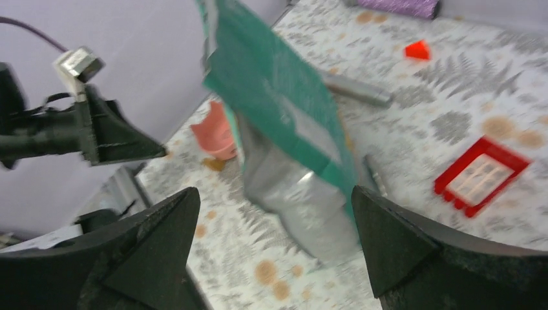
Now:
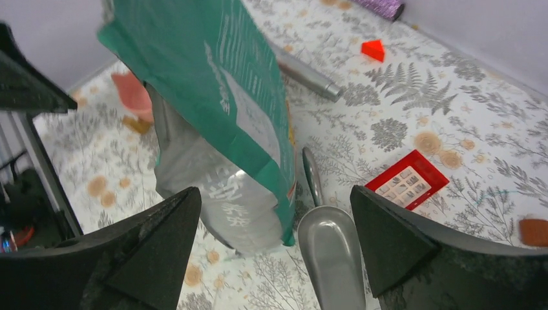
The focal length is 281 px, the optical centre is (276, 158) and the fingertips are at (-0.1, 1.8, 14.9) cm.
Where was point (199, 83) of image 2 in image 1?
[264, 106]
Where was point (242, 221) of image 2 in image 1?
[317, 222]
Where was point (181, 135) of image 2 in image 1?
[257, 149]
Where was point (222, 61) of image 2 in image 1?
[279, 88]
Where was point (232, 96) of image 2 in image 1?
[290, 112]
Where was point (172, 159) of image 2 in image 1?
[252, 171]
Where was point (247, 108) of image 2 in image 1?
[304, 121]
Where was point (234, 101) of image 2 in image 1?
[292, 116]
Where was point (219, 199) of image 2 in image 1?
[293, 201]
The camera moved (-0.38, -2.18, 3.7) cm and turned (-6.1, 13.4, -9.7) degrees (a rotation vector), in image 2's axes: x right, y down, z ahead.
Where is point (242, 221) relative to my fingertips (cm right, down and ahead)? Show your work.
Match in image 1: (317, 222)
Lens distortion: small
With the camera's turn undone = (317, 222) rotated by (6.1, -13.4, 9.7) degrees = (242, 191)
Parallax in y = 191 - 221 = -30 px
Pixels from centre = 191 - 158 = 33 px
Depth = (focal length * move down - pixels from centre * move ahead) / parallax = (281 * (-2.18) - 33 * 3.7) / (-30) = (-612.58 - 122.1) / (-30) = -734.68 / (-30) = 24.5 cm
Right of the camera = (x - centre x) * depth / focal length = (242 - 276) * 24.5 / 281 = -3.0 cm
Down from the camera = (y - centre y) * depth / focal length = (221 - 158) * 24.5 / 281 = 5.5 cm
From the fingertips = (right, down, depth) - fingertips = (-3.0, 5.5, 24.5) - (-0.1, 1.8, 14.9) = (-2.9, 3.7, 9.6) cm
Between the fingers? no
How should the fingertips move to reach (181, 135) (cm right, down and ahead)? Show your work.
Match in image 1: (257, 149)
Lens distortion: small
With the camera's turn undone = (257, 149) rotated by (6.1, -13.4, 9.7) degrees = (193, 109)
Parallax in y = 109 - 135 = -26 px
Pixels from centre = 109 - 158 = -49 px
Depth = (focal length * move down - pixels from centre * move ahead) / parallax = (281 * (-2.18) - (-49) * 3.7) / (-26) = (-612.58 - (-181.3)) / (-26) = -431.28 / (-26) = 16.6 cm
Right of the camera = (x - centre x) * depth / focal length = (181 - 276) * 16.6 / 281 = -5.6 cm
Down from the camera = (y - centre y) * depth / focal length = (135 - 158) * 16.6 / 281 = -1.4 cm
From the fingertips = (right, down, depth) - fingertips = (-5.6, -1.4, 16.6) - (-0.1, 1.8, 14.9) = (-5.5, -3.2, 1.7) cm
Between the fingers? no
